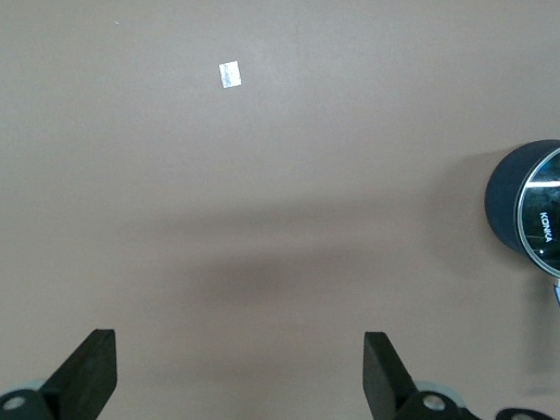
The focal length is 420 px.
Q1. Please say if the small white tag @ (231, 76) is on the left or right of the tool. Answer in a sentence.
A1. I'm going with left.

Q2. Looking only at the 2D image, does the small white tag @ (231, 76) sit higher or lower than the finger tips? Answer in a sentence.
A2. The small white tag @ (231, 76) is higher in the 2D image.

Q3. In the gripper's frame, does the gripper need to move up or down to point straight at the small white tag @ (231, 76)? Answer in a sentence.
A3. Shift up.

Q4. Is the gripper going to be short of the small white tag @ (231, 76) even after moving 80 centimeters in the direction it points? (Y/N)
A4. N.

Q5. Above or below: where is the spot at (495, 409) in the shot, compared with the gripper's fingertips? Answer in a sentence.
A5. In the shot, the spot at (495, 409) is below the gripper's fingertips.

